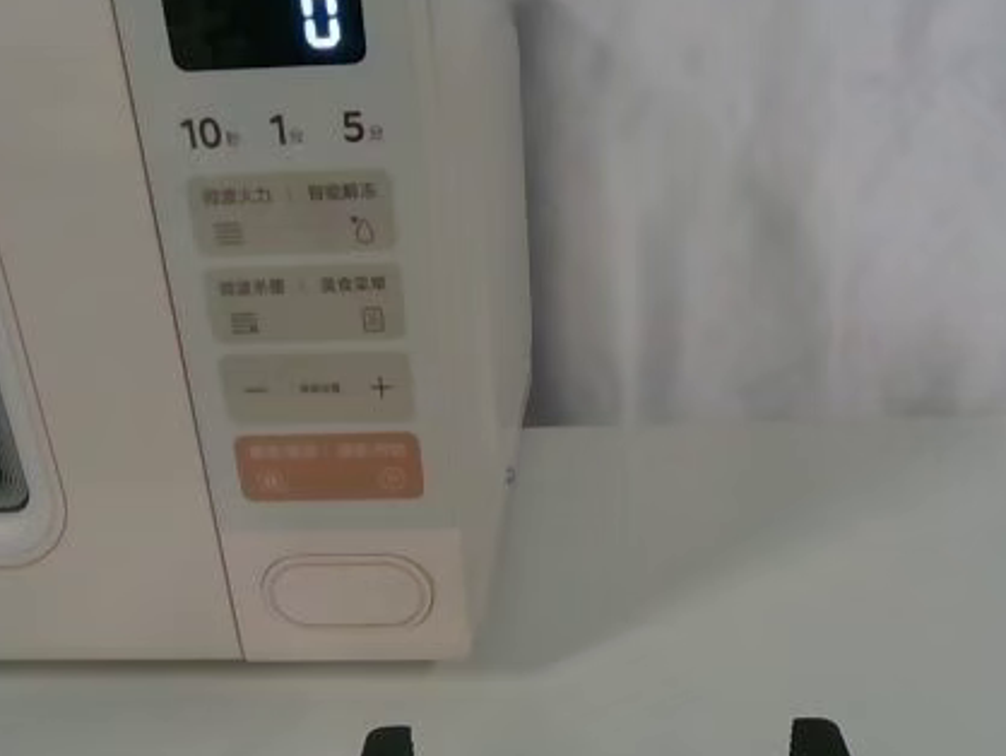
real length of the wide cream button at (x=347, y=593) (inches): 2.2
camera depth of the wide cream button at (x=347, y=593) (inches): 12.4
